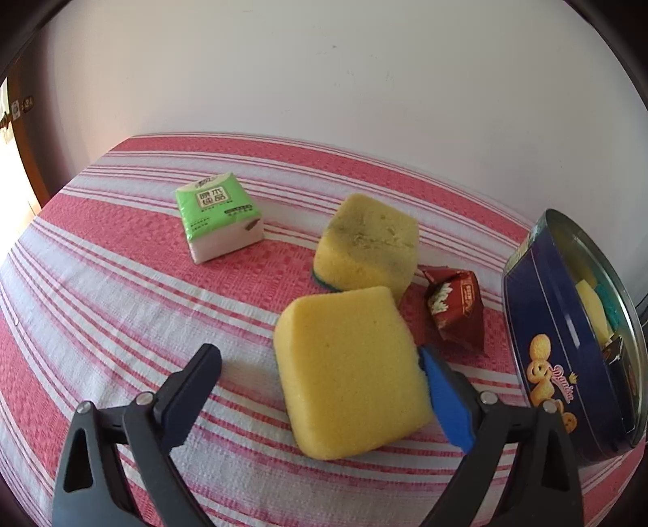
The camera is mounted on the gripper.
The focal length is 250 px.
Measured from the camera, the spot at pixel x=247, y=286 is 5.1 inches away.
From where the picture was taken, the spot at pixel x=484, y=358 is about 4.6 inches away.
The depth at the spot at pixel x=468, y=149 is 8.7 inches.
Measured from the camera, the farther of the spot at pixel x=518, y=353 and the spot at pixel x=243, y=111 is the spot at pixel x=243, y=111.
The Euclidean distance from the spot at pixel x=484, y=358 to the spot at pixel x=518, y=353 measures 1.2 inches.
Relative to the camera, the spot at pixel x=484, y=222 sits at a depth of 8.3 inches.
